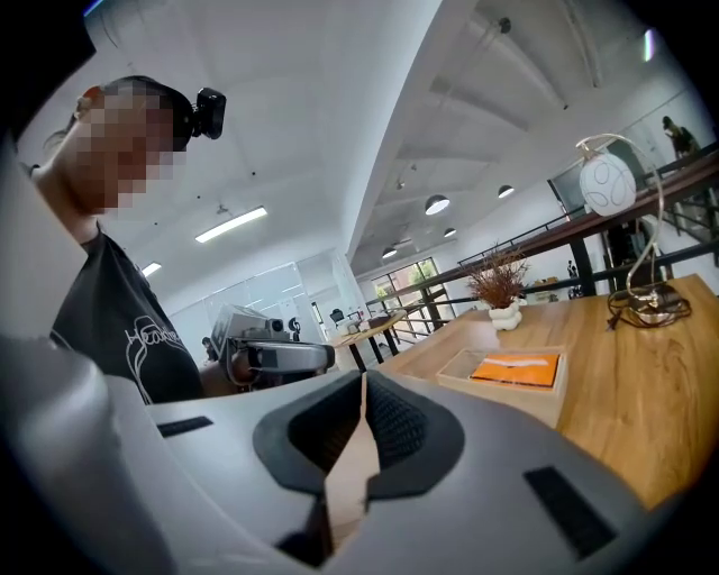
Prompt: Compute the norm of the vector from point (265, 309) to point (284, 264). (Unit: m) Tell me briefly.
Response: The estimated distance from point (284, 264) to point (265, 309) is 1.19 m.

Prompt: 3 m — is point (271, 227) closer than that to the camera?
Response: No

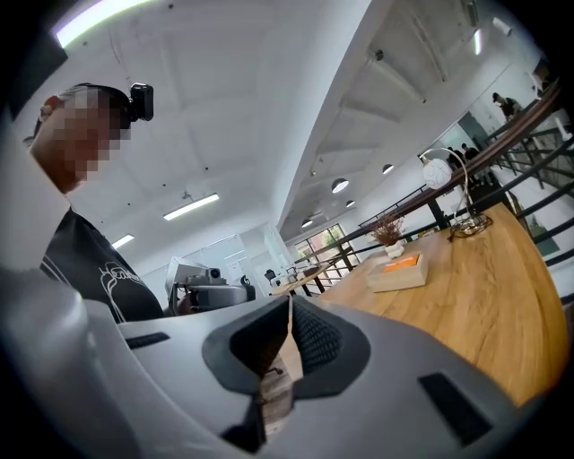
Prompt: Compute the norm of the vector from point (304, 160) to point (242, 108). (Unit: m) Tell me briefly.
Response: The estimated distance from point (242, 108) to point (304, 160) is 1.96 m.

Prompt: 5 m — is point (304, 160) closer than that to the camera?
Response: Yes

